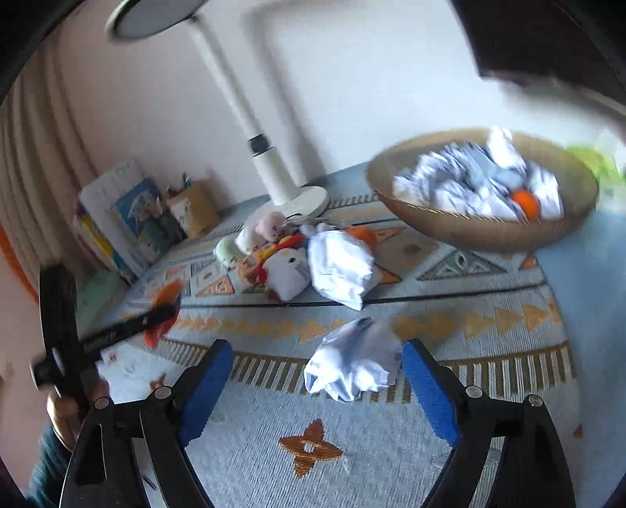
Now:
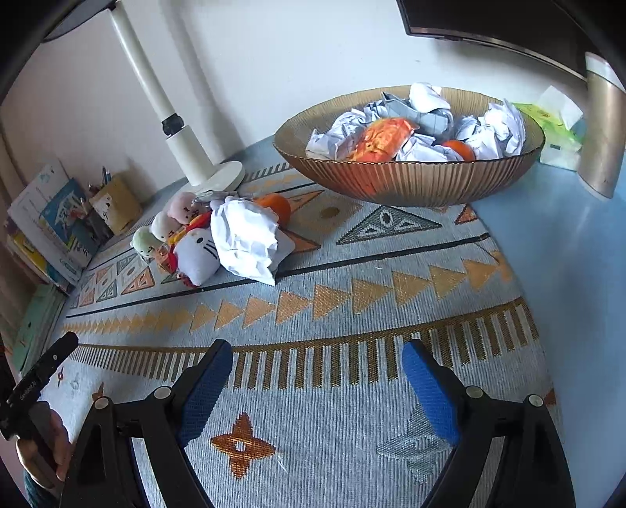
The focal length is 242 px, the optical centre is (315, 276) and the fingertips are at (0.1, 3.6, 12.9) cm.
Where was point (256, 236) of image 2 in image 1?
[352, 266]
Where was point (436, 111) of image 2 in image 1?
[513, 170]
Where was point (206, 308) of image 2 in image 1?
[291, 322]
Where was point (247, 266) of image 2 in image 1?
[339, 291]
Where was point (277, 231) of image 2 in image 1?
[372, 264]
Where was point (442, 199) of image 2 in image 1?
[509, 248]
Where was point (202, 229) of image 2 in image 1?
[294, 250]
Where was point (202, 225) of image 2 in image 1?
[293, 246]
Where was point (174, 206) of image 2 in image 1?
[263, 223]
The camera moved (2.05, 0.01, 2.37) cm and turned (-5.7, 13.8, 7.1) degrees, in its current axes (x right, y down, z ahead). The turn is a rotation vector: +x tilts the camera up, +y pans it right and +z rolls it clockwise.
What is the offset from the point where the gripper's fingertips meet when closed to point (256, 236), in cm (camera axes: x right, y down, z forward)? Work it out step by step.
Same point in image 1: (352, 266)
Lens distortion: too large to triangulate
Estimated depth ≈ 15.3 cm
Right of the camera ≈ -3.9 cm
Down from the camera ≈ -2.6 cm
Offset = (right, down, depth) - fingertips = (-3.9, -2.6, 15.3) - (0.1, 3.6, 12.9) = (-4.0, -6.2, 2.4) cm
Would the fingertips close on that exact spot? no
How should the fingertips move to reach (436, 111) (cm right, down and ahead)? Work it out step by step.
Same point in image 1: (513, 170)
Lens distortion: too large to triangulate
Estimated depth ≈ 15.0 cm
Right of the camera ≈ 10.3 cm
Down from the camera ≈ -14.0 cm
Offset = (right, down, depth) - fingertips = (10.3, -14.0, 15.0) - (0.1, 3.6, 12.9) = (10.2, -17.6, 2.1) cm
Would the fingertips close on that exact spot? no
